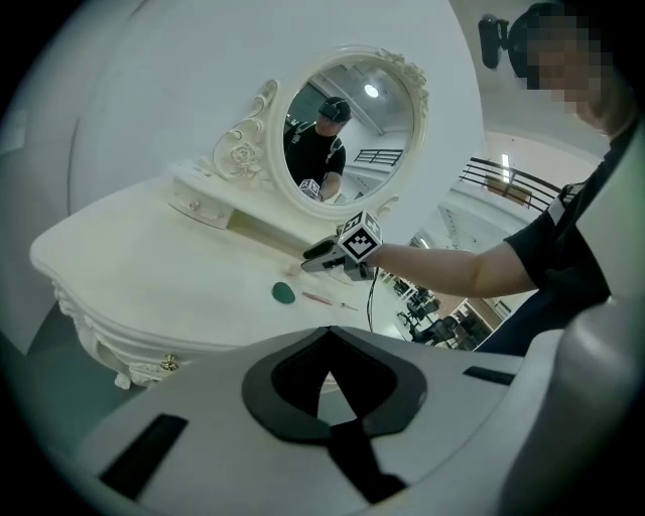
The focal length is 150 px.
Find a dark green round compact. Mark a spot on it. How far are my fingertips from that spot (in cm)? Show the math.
Where the fingertips would meet: pixel (333, 326), depth: about 11.0 cm
Dark green round compact: pixel (280, 290), depth: about 33.2 cm
Forward = object depth - fingertip depth = 33.2 - 11.0 = 22.2 cm
Right of the fingertips: about -10.3 cm
Down from the fingertips: about 2.4 cm
Total distance = sqrt(forward^2 + right^2 + down^2) = sqrt(22.2^2 + (-10.3)^2 + 2.4^2) = 24.6 cm
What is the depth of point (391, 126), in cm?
373.0
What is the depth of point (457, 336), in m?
2.519
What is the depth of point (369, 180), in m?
3.899
